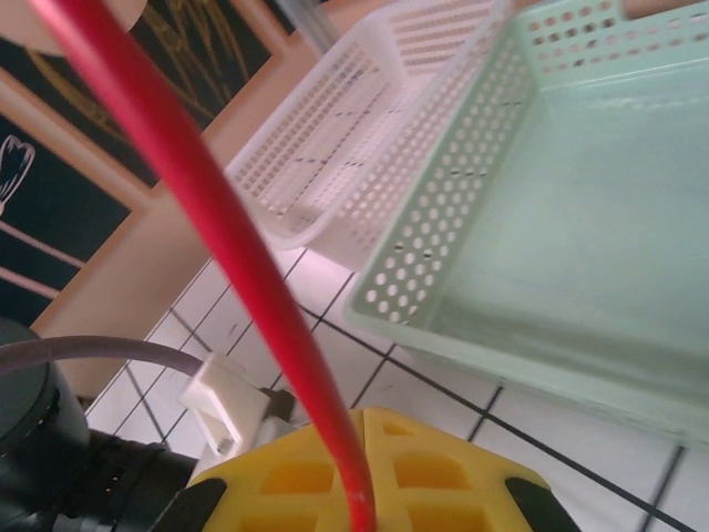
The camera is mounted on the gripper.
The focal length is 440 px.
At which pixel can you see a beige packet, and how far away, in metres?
I can't find the beige packet in this picture.
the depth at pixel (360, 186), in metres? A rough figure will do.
0.37 metres, roughly.
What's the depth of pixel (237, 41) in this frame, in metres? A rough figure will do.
0.70 metres.
